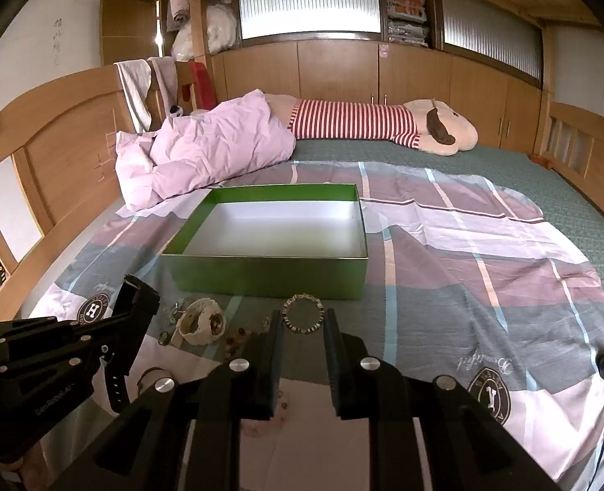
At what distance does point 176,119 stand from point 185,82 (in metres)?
0.431

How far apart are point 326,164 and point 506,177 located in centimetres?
66.8

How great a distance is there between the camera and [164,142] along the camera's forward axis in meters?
0.610

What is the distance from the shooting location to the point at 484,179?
581 millimetres

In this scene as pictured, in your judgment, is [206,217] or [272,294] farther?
[206,217]

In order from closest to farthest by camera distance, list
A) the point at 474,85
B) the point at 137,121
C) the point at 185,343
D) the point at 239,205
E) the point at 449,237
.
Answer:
1. the point at 185,343
2. the point at 449,237
3. the point at 239,205
4. the point at 137,121
5. the point at 474,85

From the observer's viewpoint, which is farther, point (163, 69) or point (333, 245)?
point (163, 69)

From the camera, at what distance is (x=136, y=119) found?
0.619 m

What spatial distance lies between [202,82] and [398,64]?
0.938 m

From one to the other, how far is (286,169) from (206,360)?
563 millimetres

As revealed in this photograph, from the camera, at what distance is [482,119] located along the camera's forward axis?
3.135ft

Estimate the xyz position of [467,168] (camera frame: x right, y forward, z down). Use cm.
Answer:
(56.6, 69.9, -27.0)

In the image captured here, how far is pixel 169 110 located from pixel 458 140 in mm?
1127

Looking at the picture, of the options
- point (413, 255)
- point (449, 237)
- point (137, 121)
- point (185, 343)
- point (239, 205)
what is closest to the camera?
point (185, 343)

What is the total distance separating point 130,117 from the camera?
600 mm

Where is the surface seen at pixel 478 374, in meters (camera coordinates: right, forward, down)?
(0.202, 0.205, 0.146)

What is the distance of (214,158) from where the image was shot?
0.616 m

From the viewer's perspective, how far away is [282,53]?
944mm

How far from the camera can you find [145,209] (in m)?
0.577

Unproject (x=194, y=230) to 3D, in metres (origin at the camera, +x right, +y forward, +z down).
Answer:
(-0.182, 0.398, -0.026)

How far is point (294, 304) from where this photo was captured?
0.129 meters

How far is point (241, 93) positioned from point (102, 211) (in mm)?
904
